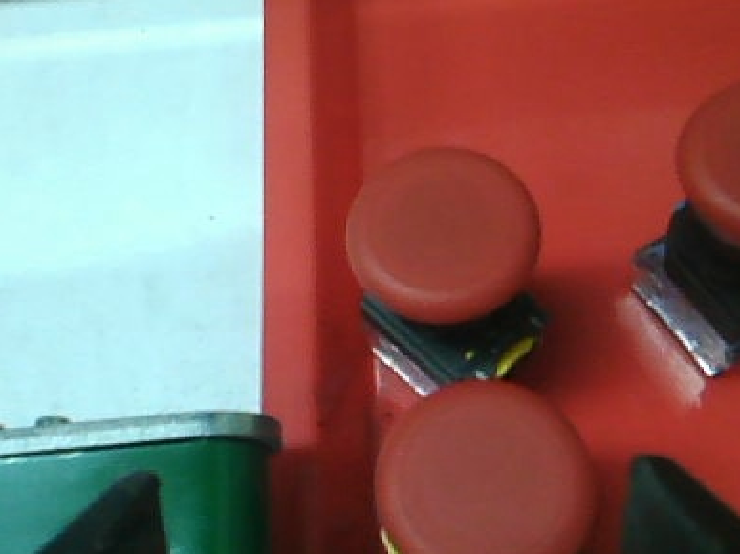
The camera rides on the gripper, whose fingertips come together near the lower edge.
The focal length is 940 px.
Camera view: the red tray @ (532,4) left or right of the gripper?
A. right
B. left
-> A. right
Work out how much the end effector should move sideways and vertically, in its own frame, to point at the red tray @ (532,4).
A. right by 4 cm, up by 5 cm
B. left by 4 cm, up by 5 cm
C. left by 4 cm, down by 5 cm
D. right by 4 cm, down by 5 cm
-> A. right by 4 cm, up by 5 cm
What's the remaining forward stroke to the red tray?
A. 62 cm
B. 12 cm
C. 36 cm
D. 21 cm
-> D. 21 cm
